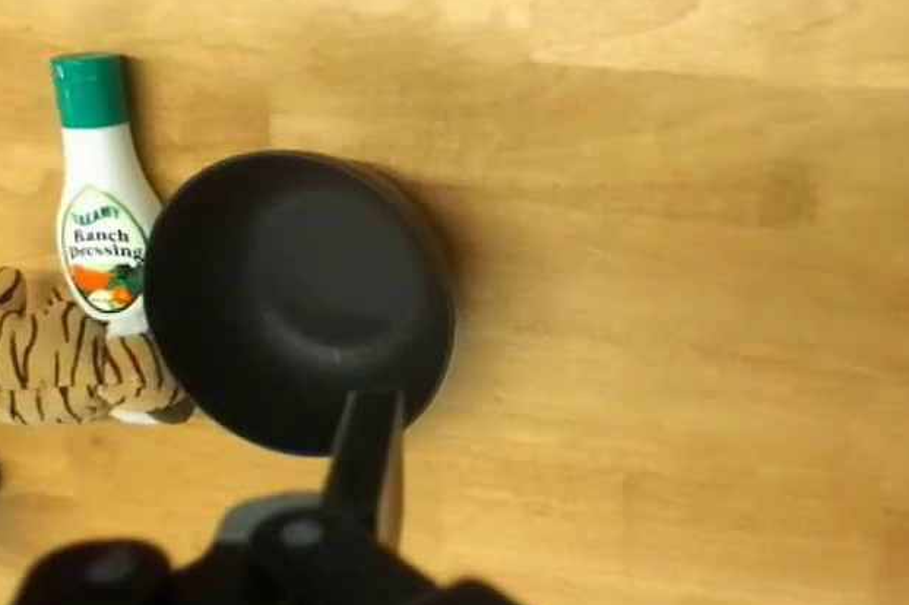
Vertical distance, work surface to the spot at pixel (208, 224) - 34 mm
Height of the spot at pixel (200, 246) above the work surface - 34 mm
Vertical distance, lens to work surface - 559 mm
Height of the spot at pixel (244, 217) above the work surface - 16 mm
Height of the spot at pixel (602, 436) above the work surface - 0 mm
